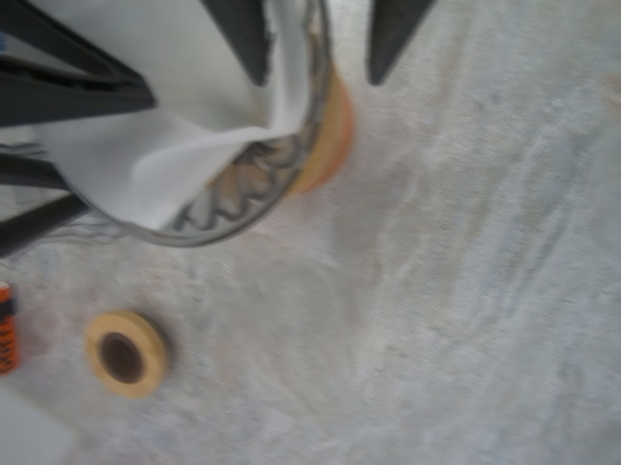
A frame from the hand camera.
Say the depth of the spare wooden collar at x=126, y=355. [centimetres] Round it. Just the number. 32
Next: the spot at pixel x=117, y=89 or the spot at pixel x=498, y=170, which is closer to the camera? spot at pixel x=117, y=89
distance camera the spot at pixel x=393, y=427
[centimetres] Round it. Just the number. 28
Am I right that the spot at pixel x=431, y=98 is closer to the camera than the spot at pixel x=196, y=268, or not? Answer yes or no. Yes
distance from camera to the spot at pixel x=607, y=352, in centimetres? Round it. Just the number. 22
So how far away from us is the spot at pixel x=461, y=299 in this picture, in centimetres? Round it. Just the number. 23
